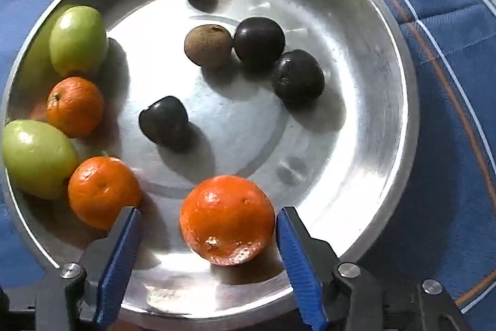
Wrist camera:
object width the large orange located at (227, 218): 3.8 cm
dist the round metal tray located at (393, 56) to the large orange located at (227, 218): 10.6 cm
